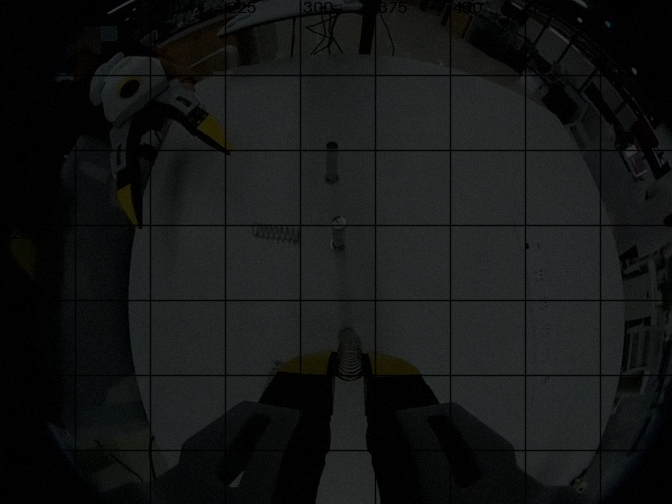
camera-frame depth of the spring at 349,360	11.9 cm
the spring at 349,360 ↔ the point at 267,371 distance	12.1 cm
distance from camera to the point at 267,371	19.2 cm
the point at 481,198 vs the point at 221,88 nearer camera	The point at 481,198
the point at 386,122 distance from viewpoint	28.3 cm
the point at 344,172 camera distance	25.3 cm
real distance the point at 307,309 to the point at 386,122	27.8 cm
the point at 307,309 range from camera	21.1 cm
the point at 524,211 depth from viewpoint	26.2 cm
